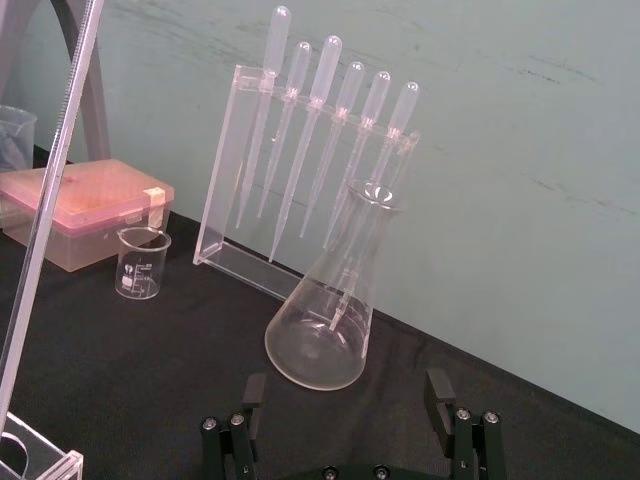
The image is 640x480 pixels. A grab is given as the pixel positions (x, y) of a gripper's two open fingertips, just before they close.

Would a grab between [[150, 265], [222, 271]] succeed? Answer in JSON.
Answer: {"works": false, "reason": "blocked"}

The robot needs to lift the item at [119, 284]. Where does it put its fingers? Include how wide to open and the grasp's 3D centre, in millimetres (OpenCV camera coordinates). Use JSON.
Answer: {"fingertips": [[99, 263], [179, 270]], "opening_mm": 62, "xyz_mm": [-153, 17, 329]}

